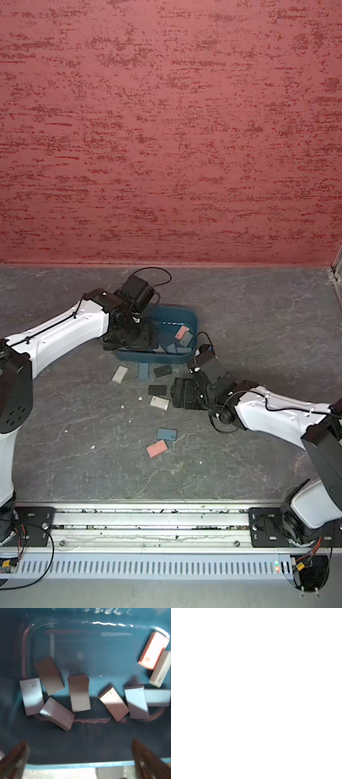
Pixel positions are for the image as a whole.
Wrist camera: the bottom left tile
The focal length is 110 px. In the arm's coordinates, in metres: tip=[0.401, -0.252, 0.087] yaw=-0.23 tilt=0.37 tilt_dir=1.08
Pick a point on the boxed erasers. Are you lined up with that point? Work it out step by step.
Boxed erasers: pixel (79, 694)
Where the gripper would land: (75, 716)
Offset right in the picture ≈ 0.004 m
Offset up in the picture ≈ 0.034 m
Picture right, in the arm's axes = (cos(yaw), sin(yaw)) = (cos(-0.23), sin(-0.23)) = (0.974, -0.228)
Picture up, in the arm's axes = (-sin(yaw), cos(yaw)) = (0.228, 0.974)
Move = offset right × picture right + offset up × picture up = 0.004 × (0.974, -0.228) + 0.034 × (0.228, 0.974) = (0.012, 0.032) m
New position = tip + move = (0.401, -0.252) + (0.012, 0.032) = (0.413, -0.220) m
Distance to move = √(0.012² + 0.032²) = 0.034 m
Lined up (within 0.02 m)? 0.034 ≥ 0.02, so no
